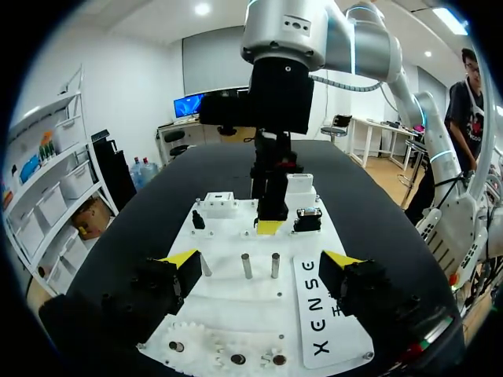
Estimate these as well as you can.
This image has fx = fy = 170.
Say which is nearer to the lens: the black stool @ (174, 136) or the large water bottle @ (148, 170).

the large water bottle

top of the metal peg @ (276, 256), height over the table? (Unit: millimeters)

about 44 mm

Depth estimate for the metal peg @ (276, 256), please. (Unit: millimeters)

about 161 mm

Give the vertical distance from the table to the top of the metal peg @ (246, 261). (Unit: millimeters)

about 49 mm

